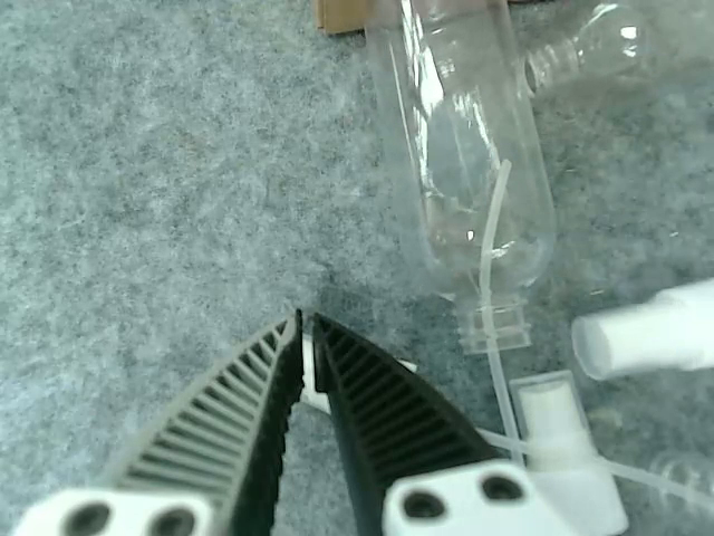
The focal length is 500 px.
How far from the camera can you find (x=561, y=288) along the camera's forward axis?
0.474ft

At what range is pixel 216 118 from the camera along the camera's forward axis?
0.173 m

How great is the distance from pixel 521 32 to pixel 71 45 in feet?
0.516

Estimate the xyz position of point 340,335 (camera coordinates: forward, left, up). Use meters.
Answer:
(0.126, 0.004, -0.015)

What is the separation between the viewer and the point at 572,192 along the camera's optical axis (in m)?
0.150

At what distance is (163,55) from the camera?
0.585 ft

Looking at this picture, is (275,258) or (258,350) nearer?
(258,350)

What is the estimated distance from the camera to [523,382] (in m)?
0.137

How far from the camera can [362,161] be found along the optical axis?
16.7cm

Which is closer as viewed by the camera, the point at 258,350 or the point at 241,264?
the point at 258,350

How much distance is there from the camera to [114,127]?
175 millimetres

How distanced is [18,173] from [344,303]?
0.121 metres

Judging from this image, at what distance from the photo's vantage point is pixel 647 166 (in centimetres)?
15.2

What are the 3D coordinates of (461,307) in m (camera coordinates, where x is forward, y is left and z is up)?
(0.141, -0.030, -0.009)

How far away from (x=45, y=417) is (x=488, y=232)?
14.0cm

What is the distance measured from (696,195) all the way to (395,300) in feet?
0.310

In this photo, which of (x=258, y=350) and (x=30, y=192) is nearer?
(x=258, y=350)

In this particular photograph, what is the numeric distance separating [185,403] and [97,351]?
7.2 cm

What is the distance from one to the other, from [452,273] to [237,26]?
119 millimetres

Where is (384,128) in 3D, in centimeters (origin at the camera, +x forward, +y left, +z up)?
(16.7, -1.0, 4.8)

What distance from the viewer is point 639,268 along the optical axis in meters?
0.146
